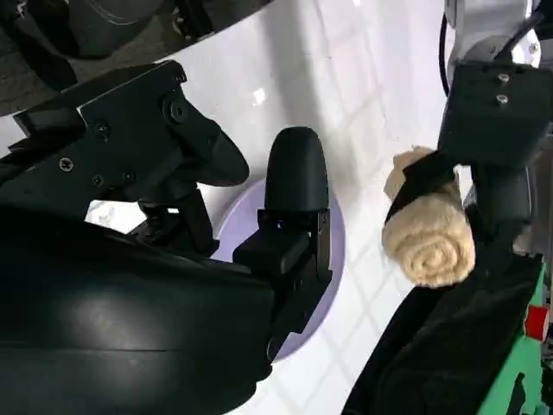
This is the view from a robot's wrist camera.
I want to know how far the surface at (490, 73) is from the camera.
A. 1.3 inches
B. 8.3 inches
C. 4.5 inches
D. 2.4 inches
B
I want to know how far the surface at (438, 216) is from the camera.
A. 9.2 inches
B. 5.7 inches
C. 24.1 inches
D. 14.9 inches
A
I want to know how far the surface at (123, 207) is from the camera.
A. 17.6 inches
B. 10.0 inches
B
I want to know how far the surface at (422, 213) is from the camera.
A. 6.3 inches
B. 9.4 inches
B
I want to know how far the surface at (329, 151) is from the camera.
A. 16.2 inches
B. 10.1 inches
A
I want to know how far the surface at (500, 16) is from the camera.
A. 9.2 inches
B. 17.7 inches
A
